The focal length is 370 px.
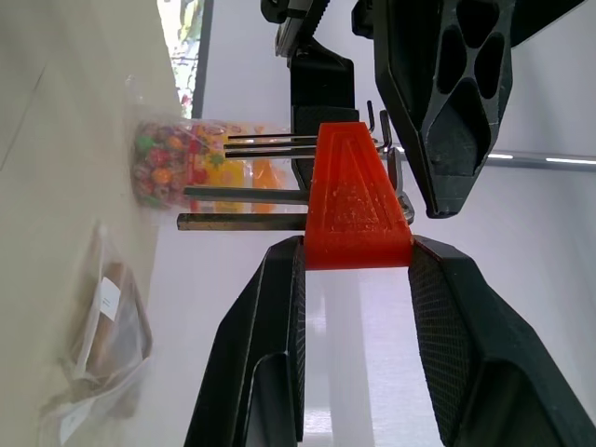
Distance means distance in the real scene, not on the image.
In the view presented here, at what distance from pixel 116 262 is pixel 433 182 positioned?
39.1 cm

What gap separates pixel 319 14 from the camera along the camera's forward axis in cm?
12.5

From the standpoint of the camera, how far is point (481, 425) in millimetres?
62

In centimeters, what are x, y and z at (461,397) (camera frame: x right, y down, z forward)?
(2.9, 3.0, 6.3)

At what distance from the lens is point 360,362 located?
0.652m

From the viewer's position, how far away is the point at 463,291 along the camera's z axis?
6.8cm

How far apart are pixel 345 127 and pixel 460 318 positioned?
6.3 cm

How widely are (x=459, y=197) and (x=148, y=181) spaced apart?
43.6 centimetres

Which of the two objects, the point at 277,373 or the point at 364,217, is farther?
the point at 364,217

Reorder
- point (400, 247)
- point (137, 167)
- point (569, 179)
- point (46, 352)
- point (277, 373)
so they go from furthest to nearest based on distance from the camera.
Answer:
point (569, 179)
point (137, 167)
point (46, 352)
point (400, 247)
point (277, 373)

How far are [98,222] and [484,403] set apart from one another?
1.241 ft

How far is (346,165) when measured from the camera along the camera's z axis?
102mm

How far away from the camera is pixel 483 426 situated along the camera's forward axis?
0.204 ft

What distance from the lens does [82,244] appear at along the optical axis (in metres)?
0.331

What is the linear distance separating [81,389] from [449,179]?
363 mm

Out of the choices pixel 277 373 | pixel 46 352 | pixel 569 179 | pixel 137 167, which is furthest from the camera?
pixel 569 179

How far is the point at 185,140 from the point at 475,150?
438 mm

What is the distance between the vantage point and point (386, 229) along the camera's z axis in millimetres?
92

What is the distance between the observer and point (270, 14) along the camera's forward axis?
5.26 inches

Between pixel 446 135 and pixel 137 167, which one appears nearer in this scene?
pixel 446 135

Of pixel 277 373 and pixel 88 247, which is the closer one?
pixel 277 373

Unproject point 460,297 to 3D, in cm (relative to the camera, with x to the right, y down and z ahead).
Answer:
(3.0, 1.3, 6.7)

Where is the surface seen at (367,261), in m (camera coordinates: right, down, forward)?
(0.018, 0.009, 0.092)
